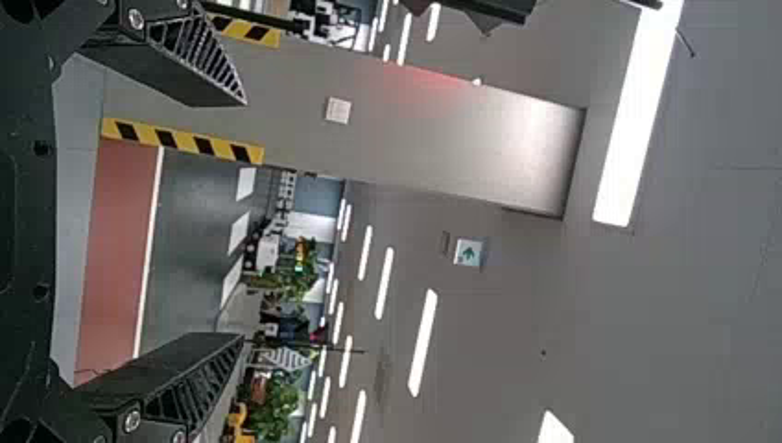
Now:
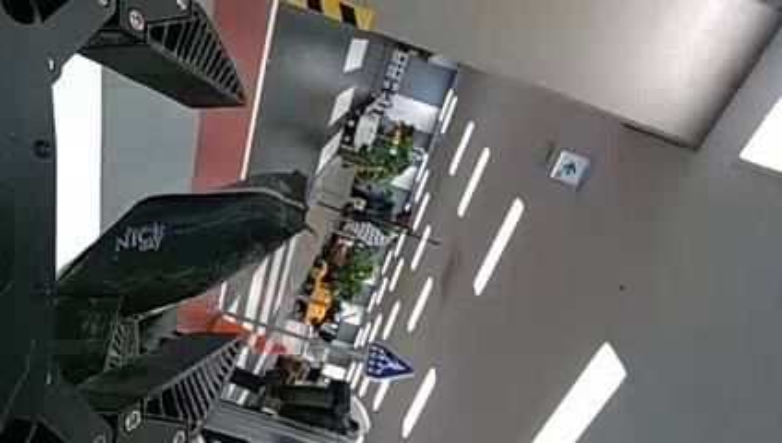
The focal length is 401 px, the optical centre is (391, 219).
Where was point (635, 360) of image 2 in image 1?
[577, 419]
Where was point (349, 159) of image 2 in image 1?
[253, 285]
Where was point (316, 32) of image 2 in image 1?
[205, 170]
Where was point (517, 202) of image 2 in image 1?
[430, 292]
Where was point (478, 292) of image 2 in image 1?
[415, 393]
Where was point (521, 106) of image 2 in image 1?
[410, 205]
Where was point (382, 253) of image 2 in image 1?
[305, 377]
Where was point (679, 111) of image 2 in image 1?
[537, 191]
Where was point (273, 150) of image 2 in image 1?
[171, 291]
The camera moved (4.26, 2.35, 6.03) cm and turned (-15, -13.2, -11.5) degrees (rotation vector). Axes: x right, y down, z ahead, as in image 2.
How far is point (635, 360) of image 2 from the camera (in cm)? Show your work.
In image 1: (577, 419)
Lens distortion: small
With the camera's turn undone = (577, 419) rotated by (15, 13.2, 11.5) degrees = (639, 359)
Disparity in x = 639 - 635 = 4 px, too small to triangulate
Depth by eye ≈ 210.4 cm
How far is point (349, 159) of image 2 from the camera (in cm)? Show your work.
In image 1: (253, 285)
Lens distortion: small
With the camera's turn undone = (253, 285) rotated by (15, 13.2, 11.5) degrees = (351, 161)
Disparity in x = 351 - 349 = 2 px, too small to triangulate
Depth by eye ≈ 900.3 cm
